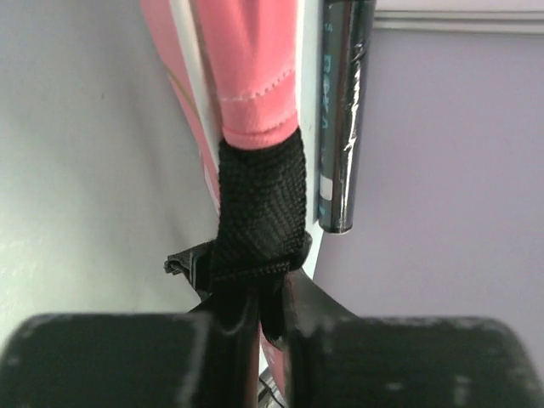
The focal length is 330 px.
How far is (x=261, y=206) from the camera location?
9.8cm

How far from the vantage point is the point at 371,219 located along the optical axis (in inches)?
29.38

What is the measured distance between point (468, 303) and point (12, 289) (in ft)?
2.442

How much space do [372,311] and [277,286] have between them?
0.749m

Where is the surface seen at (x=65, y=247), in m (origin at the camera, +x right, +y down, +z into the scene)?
(-0.144, 0.027, 0.225)

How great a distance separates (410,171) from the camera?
690 mm

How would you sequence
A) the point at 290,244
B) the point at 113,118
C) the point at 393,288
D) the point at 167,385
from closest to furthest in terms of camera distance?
the point at 167,385 < the point at 290,244 < the point at 113,118 < the point at 393,288

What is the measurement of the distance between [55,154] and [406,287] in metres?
0.708

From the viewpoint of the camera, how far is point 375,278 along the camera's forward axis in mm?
763

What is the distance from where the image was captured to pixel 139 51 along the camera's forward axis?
0.761 ft

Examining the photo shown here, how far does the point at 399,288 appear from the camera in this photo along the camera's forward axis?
0.739 m

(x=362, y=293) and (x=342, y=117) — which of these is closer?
(x=342, y=117)

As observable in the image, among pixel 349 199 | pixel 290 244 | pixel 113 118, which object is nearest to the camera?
pixel 290 244

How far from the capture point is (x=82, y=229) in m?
0.231

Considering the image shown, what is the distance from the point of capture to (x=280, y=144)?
3.80 inches

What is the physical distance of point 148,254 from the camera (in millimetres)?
293

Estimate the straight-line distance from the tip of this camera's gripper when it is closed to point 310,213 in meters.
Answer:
0.474

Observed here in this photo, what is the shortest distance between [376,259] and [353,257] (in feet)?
0.179

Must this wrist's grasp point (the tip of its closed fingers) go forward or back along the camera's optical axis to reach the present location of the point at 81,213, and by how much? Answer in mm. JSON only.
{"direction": "forward", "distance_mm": 78}

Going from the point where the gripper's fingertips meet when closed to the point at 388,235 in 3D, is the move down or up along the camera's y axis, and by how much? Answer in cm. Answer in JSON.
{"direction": "down", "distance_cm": 4.0}

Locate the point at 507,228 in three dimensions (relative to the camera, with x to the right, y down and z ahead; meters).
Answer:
(0.436, 0.037, 0.625)

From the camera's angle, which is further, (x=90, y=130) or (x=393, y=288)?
(x=393, y=288)

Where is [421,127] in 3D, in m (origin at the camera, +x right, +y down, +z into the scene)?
(0.291, -0.163, 0.668)

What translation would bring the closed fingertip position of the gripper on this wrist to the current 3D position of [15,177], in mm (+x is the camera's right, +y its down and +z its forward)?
(-147, -36, 38)

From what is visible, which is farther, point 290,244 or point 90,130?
point 90,130

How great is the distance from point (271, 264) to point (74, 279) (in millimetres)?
201

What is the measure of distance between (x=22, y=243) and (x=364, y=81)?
0.454 metres
